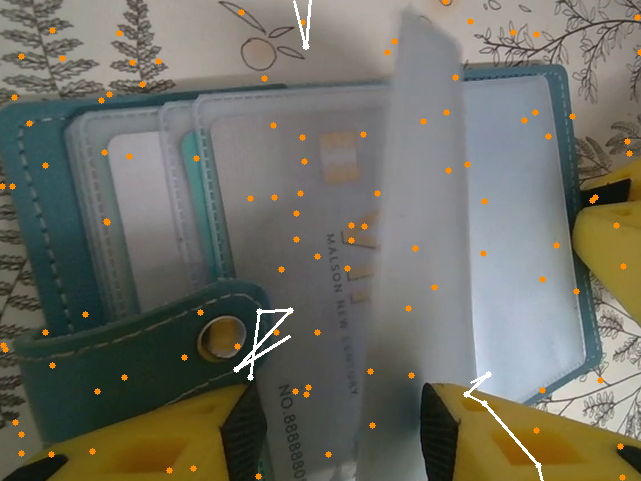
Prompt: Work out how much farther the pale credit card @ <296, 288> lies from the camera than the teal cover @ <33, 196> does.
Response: 0.8 inches.

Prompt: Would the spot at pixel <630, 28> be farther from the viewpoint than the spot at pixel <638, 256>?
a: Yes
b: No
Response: a

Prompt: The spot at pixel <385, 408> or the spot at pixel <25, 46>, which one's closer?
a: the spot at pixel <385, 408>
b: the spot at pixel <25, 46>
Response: b

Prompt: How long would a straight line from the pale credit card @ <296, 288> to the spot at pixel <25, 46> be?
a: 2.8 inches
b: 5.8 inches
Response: a

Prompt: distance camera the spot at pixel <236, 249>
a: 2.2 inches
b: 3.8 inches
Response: b

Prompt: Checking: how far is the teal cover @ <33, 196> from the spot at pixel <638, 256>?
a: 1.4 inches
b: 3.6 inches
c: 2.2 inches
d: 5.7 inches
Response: d

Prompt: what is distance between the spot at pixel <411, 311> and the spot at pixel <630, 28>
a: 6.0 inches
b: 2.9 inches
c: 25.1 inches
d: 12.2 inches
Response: a

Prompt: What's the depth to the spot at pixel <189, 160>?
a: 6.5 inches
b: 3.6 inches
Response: b

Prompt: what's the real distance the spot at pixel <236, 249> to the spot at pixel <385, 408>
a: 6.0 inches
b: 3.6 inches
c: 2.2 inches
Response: c

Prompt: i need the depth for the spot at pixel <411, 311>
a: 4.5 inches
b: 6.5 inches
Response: a

